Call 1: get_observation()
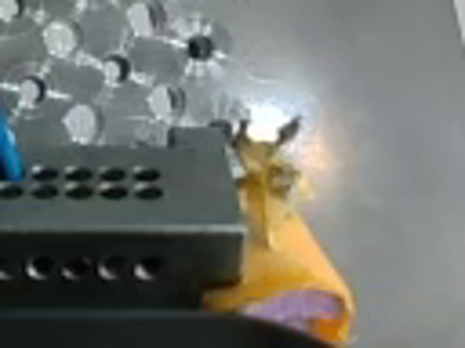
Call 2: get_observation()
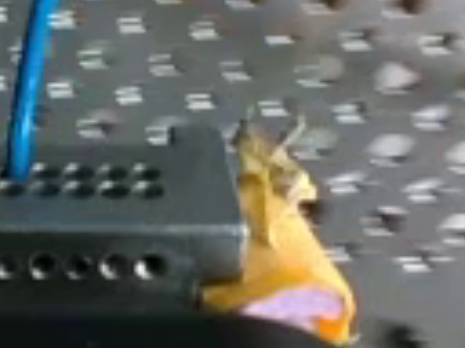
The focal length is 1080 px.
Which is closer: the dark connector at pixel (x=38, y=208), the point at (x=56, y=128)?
the dark connector at pixel (x=38, y=208)
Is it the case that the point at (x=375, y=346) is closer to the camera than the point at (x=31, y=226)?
no
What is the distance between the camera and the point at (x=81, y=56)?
30.5 cm
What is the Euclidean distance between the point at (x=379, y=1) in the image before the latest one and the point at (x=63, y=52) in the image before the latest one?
7.6 cm
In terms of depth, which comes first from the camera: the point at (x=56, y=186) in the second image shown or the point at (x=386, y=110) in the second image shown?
the point at (x=56, y=186) in the second image shown
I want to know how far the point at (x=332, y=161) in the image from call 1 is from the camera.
26.4 cm
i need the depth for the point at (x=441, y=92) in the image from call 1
27.0 cm
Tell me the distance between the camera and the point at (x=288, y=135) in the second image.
30.7 cm
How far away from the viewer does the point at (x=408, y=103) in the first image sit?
26.8 cm
